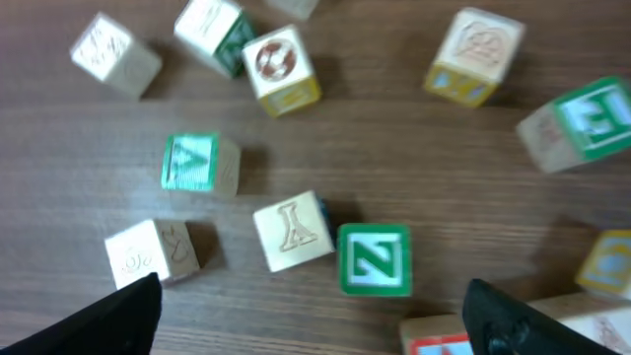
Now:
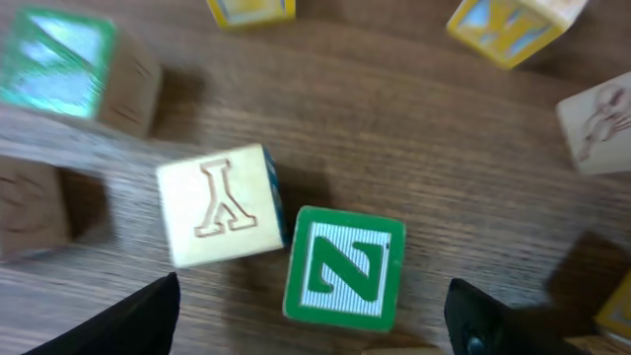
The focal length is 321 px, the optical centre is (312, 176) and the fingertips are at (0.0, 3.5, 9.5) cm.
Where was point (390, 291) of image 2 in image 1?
[406, 270]
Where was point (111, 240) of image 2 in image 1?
[224, 264]
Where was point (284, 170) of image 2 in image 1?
[329, 202]
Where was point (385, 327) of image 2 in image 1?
[405, 293]
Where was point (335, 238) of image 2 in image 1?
[365, 241]
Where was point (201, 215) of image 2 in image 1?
[282, 238]
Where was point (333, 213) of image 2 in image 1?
[361, 226]
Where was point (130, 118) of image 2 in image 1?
[228, 185]
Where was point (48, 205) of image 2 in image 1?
[186, 245]
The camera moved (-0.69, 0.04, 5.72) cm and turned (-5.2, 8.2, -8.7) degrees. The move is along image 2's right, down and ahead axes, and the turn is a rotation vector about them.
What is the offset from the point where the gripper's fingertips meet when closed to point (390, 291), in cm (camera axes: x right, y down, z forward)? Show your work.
Same point in image 1: (406, 270)
Lens distortion: small
Without the rotation = (406, 270) rotated by (5.2, -8.2, 8.7) degrees = (344, 246)
Shift in x = 344 - 390 = -46 px
Pixels from centre = 344 - 312 = 32 px
Depth = (focal length * move right - pixels from centre * move ahead) / shift = (321 * (-0.69) - 32 * 5.72) / (-46) = (-221.49 - 183.04) / (-46) = -404.53 / (-46) = 8.8 cm
Right of the camera = (x - centre x) * depth / focal length = (390 - 312) * 8.8 / 321 = 2.1 cm
Down from the camera = (y - centre y) * depth / focal length = (291 - 176) * 8.8 / 321 = 3.2 cm
Offset = (right, down, depth) - fingertips = (2.1, 3.2, 8.8) - (0.0, 3.5, 9.5) = (2.1, -0.3, -0.7) cm
Between the fingers? maybe
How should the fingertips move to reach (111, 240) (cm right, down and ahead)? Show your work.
Same point in image 1: (224, 264)
Lens distortion: small
Without the rotation = (224, 264) rotated by (5.2, -8.2, 8.7) degrees = (164, 219)
Shift in x = 164 - 111 = 53 px
Pixels from centre = 164 - 312 = -148 px
Depth = (focal length * move right - pixels from centre * move ahead) / shift = (321 * (-0.69) - (-148) * 5.72) / 53 = (-221.49 - (-846.56)) / 53 = 625.07 / 53 = 11.8 cm
Right of the camera = (x - centre x) * depth / focal length = (111 - 312) * 11.8 / 321 = -7.4 cm
Down from the camera = (y - centre y) * depth / focal length = (240 - 176) * 11.8 / 321 = 2.4 cm
Offset = (right, down, depth) - fingertips = (-7.4, 2.4, 11.8) - (0.0, 3.5, 9.5) = (-7.4, -1.1, 2.3) cm
Between the fingers? no
